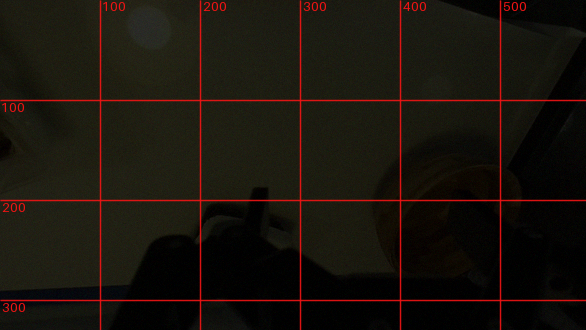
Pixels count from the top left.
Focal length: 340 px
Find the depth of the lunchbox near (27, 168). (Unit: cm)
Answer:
about 44.3 centimetres
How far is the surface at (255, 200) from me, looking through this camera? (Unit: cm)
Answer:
about 14.1 centimetres
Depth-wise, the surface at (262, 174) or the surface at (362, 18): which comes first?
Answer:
the surface at (362, 18)
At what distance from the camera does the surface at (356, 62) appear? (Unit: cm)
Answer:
about 57.3 centimetres
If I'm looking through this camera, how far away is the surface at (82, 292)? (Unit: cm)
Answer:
about 68.3 centimetres
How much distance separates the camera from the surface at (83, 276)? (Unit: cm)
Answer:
about 66.1 centimetres
